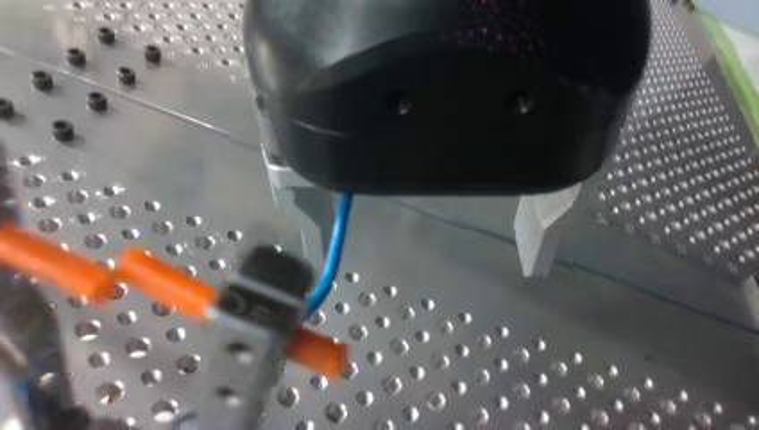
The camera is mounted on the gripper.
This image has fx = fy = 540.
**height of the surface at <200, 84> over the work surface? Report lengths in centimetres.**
Approximately 0.0 cm.

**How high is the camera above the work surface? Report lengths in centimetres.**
Approximately 20.4 cm.

